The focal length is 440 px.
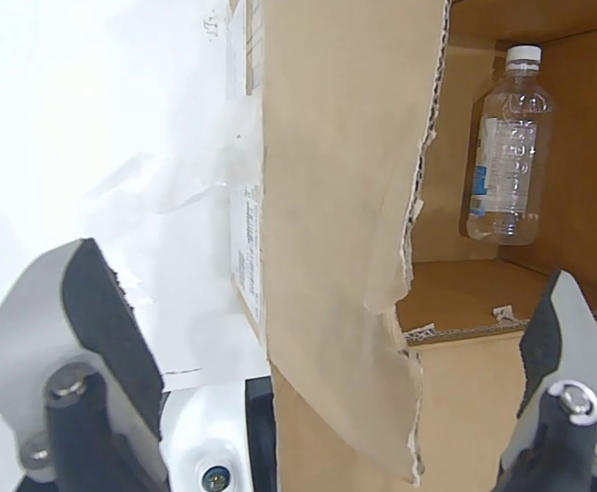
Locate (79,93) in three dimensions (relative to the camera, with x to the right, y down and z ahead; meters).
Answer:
(-0.165, -0.115, 0.335)

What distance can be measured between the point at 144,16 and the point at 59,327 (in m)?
0.32

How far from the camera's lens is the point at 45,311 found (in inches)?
3.56

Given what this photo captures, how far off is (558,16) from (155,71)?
12.09 inches

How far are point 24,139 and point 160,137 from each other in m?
0.10

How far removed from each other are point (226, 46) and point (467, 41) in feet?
0.66

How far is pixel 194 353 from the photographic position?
1.326 ft

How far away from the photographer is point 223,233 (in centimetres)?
38.9

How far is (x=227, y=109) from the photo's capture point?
1.188ft

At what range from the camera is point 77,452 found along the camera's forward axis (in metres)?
0.07

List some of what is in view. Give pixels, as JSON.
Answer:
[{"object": "clear plastic bottle", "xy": [511, 152]}]

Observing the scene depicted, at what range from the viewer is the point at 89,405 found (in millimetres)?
80

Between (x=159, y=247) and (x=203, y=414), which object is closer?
(x=159, y=247)

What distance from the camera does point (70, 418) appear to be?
7.7 centimetres

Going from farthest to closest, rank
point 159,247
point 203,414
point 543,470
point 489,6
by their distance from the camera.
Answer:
1. point 203,414
2. point 159,247
3. point 489,6
4. point 543,470

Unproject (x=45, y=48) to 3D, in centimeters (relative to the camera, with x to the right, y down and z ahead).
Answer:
(-18.4, -14.4, 32.3)

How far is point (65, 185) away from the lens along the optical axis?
13.62 inches

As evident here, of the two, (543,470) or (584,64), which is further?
(584,64)
